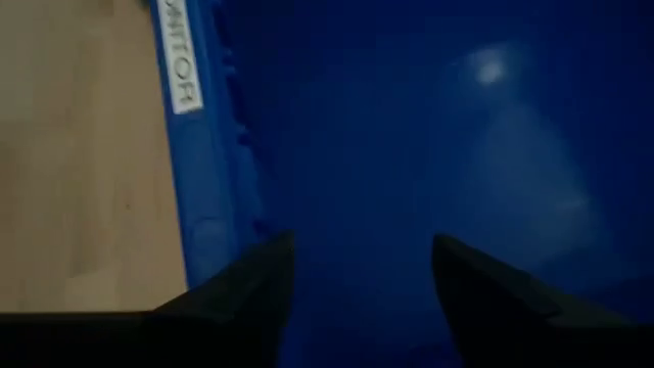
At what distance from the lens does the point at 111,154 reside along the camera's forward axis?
342mm

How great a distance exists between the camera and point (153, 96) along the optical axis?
0.362m

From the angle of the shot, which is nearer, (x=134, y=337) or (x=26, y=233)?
(x=134, y=337)

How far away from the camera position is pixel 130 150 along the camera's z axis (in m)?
0.345

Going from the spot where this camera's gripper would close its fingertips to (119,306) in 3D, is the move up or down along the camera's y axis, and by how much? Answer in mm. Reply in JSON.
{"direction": "down", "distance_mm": 95}

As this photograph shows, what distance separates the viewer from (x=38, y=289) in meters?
0.307

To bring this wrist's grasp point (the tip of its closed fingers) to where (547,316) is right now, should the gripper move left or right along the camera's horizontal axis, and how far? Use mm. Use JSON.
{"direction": "right", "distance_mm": 26}

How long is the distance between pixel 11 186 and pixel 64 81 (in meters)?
0.124

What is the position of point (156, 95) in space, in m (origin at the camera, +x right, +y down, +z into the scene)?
(-0.191, -0.099, 0.362)

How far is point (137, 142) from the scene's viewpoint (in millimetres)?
347

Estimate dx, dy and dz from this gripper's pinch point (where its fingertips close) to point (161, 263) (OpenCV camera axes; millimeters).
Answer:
(-173, 57, 210)

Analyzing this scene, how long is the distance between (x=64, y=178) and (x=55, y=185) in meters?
0.011

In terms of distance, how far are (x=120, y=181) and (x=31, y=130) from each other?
0.375 feet

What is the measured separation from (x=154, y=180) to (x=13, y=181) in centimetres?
13.9

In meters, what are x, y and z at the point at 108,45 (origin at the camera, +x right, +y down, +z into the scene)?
(-0.254, -0.161, 0.376)

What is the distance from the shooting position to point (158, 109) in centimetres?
35.8

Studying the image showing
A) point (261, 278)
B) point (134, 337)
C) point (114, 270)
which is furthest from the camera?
point (114, 270)

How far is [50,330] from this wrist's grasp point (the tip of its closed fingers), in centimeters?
8.5

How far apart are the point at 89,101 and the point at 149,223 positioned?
156mm

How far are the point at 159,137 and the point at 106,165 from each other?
5.9 centimetres

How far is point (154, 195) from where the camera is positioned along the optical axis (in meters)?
0.333

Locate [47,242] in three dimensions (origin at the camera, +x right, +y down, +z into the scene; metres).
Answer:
(-0.274, 0.056, 0.317)

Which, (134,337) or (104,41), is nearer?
(134,337)

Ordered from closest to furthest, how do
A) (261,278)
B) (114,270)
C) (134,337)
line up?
(134,337) < (261,278) < (114,270)

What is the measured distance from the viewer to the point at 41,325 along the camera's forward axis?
0.113 ft

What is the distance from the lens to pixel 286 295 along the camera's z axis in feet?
0.308
